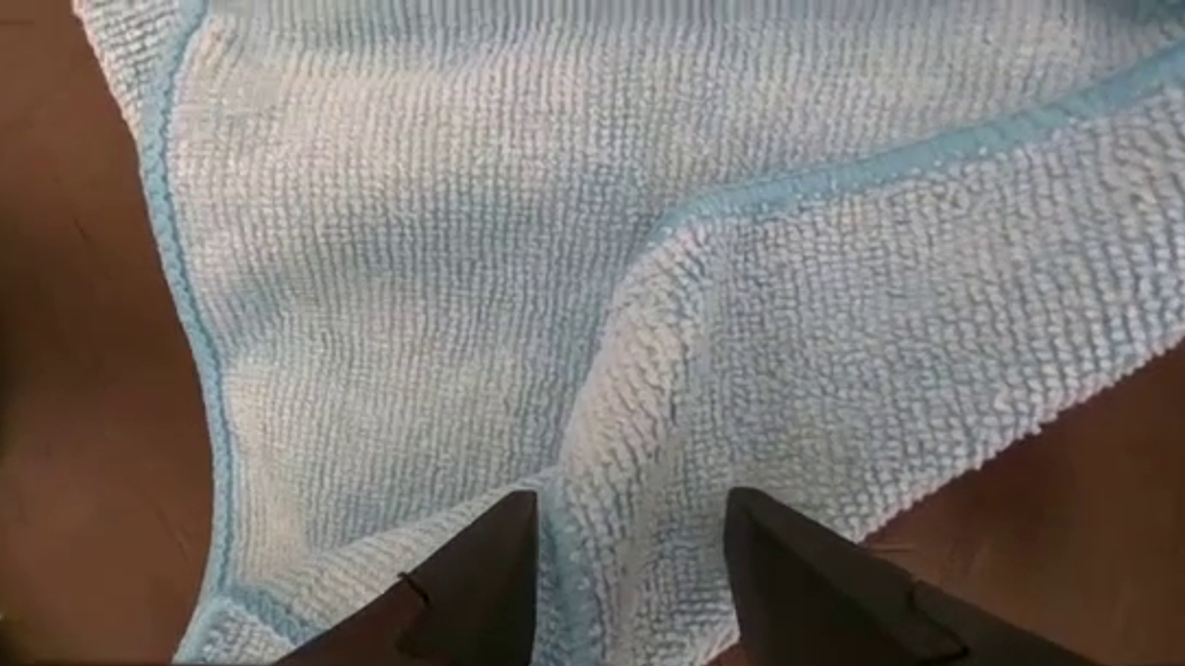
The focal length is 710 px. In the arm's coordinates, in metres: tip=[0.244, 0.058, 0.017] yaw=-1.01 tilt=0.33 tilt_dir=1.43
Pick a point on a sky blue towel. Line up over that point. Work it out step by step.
Sky blue towel: at (625, 468)
Where the gripper would land: (632, 512)
Error right in the picture ≈ -0.002 m
Error up in the picture ≈ 0.007 m
Picture right, in the arm's axes = (cos(yaw), sin(yaw)) = (cos(-1.01), sin(-1.01)) = (0.532, -0.847)
Picture up, in the arm's axes = (-sin(yaw), cos(yaw)) = (0.847, 0.532)
Move = error right · picture right + error up · picture up = -0.002 · (0.532, -0.847) + 0.007 · (0.847, 0.532) = (0.005, 0.005) m
Target = tip + move = (0.244, 0.058) + (0.005, 0.005) = (0.249, 0.063) m
Length of the move = √(0.005² + 0.005²) = 0.007 m
Lined up before the move (within 0.02 m)? 0.007 < 0.02, so yes
